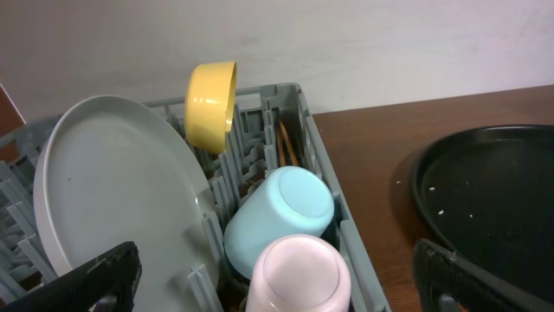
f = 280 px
<question>Can you tell how far the spot at pixel (x=402, y=256) is from the camera? Give it in cm. Number only.</question>
<answer>28.4</answer>
<question>Which one is farther, camera-wise: the spot at pixel (x=415, y=274) or the spot at pixel (x=337, y=282)?</question>
<answer>spot at pixel (x=337, y=282)</answer>
<question>what's the real distance the spot at pixel (x=402, y=256) to the spot at pixel (x=123, y=201)
Give it in cm. Number only.</question>
<answer>26.4</answer>
<question>Give me the range from the camera to the spot at pixel (x=537, y=130). Give it in cm. Number only.</question>
<answer>41.7</answer>
